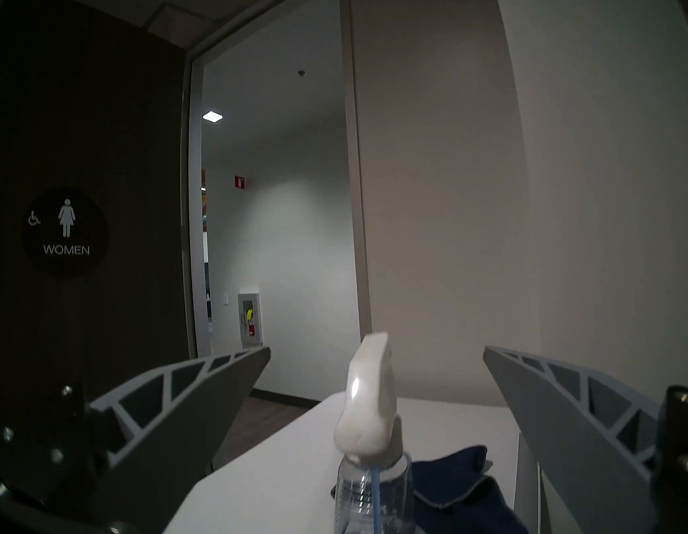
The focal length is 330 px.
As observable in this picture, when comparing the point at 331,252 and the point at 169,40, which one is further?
the point at 331,252

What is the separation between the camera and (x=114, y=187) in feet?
3.71

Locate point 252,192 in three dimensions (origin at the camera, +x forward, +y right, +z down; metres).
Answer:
(3.349, -0.951, -0.757)

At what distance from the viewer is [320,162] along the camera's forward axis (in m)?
2.82

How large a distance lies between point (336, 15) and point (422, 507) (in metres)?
2.10

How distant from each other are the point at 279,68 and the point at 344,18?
4.596 ft

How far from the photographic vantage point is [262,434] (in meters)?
2.68

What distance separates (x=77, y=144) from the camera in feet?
3.30

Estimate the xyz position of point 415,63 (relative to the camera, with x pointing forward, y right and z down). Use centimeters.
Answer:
(79.2, 18.2, -53.6)

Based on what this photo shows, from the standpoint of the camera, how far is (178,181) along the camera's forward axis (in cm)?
138.3

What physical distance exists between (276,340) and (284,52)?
2485 millimetres

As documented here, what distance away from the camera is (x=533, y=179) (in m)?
0.43

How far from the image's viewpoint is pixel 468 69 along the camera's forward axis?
71.4 cm

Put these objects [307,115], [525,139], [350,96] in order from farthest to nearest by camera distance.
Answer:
[307,115] → [350,96] → [525,139]

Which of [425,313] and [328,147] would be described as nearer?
[425,313]

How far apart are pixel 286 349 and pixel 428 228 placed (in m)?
2.66

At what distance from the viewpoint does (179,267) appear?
1.37m
